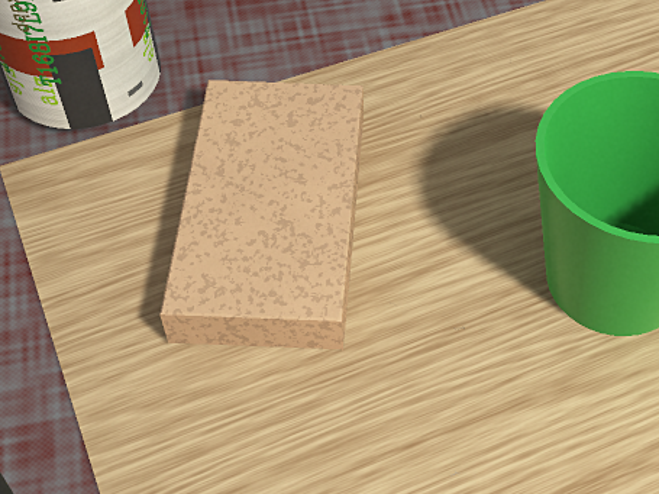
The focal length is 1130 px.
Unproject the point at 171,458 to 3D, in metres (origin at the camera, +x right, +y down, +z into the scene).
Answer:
(-0.055, 0.074, 0.405)

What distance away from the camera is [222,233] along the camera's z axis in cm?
43.6

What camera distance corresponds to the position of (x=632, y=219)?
44.9cm

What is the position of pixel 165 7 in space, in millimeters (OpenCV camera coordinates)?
(-78, -114, 547)

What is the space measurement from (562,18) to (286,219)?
185mm

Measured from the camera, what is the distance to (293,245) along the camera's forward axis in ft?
1.415

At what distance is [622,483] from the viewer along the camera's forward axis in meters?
0.390

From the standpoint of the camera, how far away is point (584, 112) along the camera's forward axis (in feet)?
1.340

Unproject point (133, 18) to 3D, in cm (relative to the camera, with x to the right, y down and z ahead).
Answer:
(-7.9, -9.3, 46.9)

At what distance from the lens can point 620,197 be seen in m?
0.443

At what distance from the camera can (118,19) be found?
0.460 metres

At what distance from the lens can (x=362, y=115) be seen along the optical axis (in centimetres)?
49.0

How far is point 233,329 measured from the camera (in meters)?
0.421
